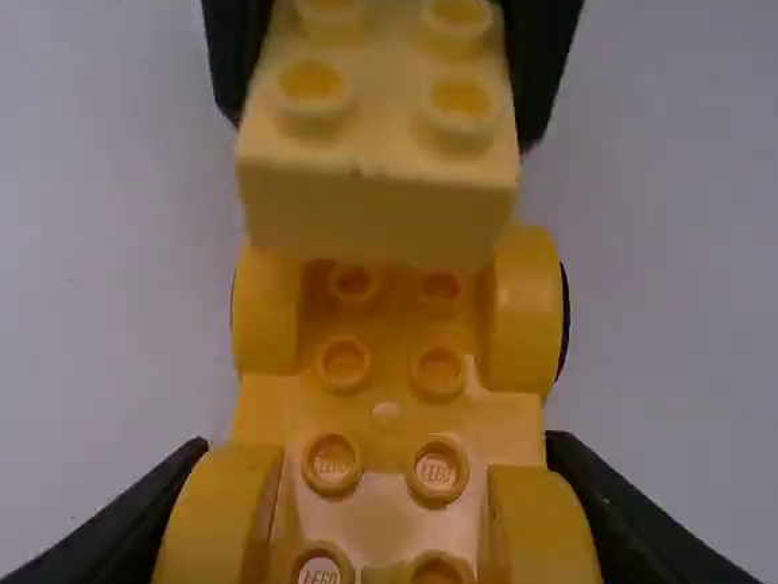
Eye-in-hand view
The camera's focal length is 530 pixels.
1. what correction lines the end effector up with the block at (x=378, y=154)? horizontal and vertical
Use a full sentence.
Lining up the fingers on the block at (x=378, y=154) means moving them 0 cm left and 6 cm up.
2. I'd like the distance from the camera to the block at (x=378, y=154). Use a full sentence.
The block at (x=378, y=154) appears at a camera distance of 6 cm.
